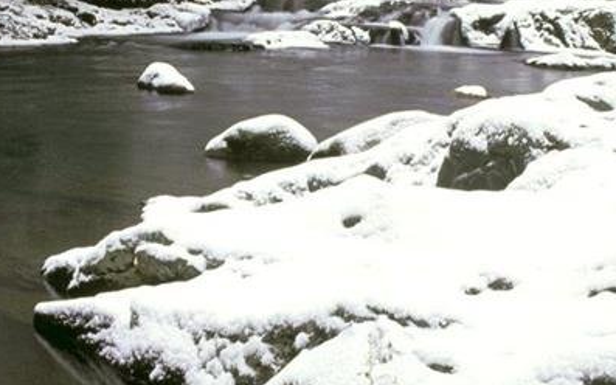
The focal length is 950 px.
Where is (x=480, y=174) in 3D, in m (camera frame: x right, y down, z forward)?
(1.28, -0.14, 6.97)

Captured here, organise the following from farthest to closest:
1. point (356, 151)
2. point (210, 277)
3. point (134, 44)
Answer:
point (134, 44) > point (356, 151) > point (210, 277)

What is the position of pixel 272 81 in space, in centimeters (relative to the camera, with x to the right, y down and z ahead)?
(-54, -171, 1445)

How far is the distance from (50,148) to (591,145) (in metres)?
6.15

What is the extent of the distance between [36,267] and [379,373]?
346cm

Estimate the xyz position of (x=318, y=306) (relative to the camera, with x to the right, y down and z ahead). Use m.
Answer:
(0.06, 0.58, 4.99)

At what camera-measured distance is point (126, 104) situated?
12.7 m

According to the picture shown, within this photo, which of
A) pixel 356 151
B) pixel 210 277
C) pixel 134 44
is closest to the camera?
pixel 210 277

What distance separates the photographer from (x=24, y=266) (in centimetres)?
696

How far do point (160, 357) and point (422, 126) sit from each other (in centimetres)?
361

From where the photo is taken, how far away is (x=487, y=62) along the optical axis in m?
16.2

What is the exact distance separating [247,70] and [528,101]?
8372mm

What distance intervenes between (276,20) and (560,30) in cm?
612

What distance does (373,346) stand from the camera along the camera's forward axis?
4.43 metres

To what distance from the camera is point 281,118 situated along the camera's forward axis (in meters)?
9.85

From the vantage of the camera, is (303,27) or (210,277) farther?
(303,27)

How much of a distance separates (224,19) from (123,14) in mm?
2160

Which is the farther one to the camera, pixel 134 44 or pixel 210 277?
pixel 134 44

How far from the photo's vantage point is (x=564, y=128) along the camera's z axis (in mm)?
7110

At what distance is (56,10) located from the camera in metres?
19.8

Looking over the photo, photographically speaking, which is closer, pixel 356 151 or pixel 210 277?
pixel 210 277

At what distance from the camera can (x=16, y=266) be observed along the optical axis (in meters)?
6.97

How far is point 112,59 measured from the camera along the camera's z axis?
1635 centimetres
